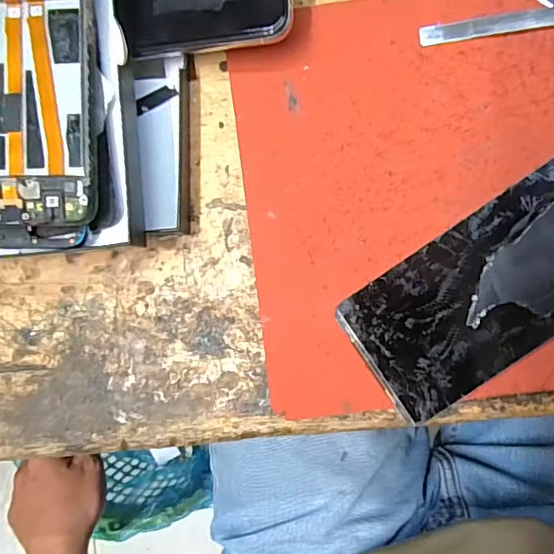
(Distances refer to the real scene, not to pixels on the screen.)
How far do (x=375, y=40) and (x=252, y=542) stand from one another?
339mm

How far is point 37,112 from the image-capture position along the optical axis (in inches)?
9.79

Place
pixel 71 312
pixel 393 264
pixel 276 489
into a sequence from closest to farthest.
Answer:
1. pixel 393 264
2. pixel 71 312
3. pixel 276 489

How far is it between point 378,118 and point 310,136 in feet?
0.115

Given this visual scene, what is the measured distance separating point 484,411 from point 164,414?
163mm

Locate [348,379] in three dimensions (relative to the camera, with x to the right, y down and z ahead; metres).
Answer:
(0.036, 0.050, 0.249)

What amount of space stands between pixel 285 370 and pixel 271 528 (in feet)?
0.581

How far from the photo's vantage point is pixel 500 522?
340 mm

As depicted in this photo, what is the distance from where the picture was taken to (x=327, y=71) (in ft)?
0.842

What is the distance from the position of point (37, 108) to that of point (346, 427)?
20.8cm

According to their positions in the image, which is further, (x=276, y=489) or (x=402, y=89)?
(x=276, y=489)

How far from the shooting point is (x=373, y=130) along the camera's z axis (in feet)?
0.827

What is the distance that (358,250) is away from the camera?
0.826 ft

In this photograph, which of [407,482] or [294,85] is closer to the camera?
[294,85]

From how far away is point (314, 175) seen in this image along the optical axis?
256mm

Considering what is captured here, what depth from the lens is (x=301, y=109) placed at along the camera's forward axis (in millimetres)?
258

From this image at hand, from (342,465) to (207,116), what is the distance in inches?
10.03

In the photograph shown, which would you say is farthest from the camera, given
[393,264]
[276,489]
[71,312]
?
[276,489]

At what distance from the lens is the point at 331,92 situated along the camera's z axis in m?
0.256

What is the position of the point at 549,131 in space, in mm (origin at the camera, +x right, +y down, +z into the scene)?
(133, -71, 236)

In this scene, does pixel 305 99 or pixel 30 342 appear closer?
pixel 305 99

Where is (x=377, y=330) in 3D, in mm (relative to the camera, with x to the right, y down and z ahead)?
(50, 26, 246)

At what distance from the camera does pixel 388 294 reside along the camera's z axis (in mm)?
246
